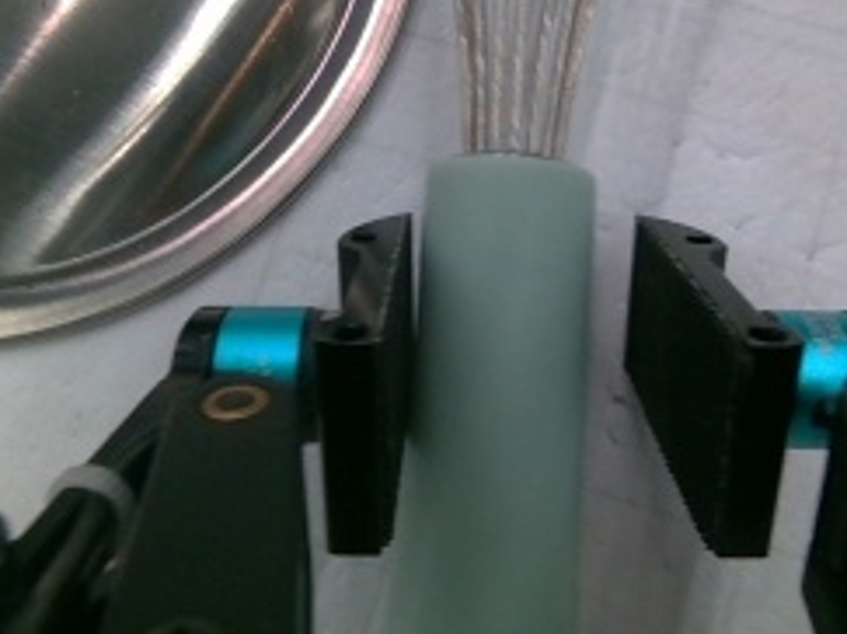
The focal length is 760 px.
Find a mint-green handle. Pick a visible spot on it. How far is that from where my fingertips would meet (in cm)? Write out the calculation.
Where the fingertips would meet: pixel (514, 294), depth ≈ 11.4 cm
Mint-green handle: pixel (482, 586), depth ≈ 7.7 cm
Forward = object depth - fingertip depth = 7.7 - 11.4 = -3.7 cm
Right of the fingertips ≈ -0.6 cm
Down from the fingertips ≈ 2.7 cm
Straight-line distance = √(forward² + right² + down²) = √((-3.7)² + (-0.6)² + 2.7²) = 4.6 cm
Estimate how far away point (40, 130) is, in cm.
11.6
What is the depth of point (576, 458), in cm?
8.2
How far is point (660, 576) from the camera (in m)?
0.106
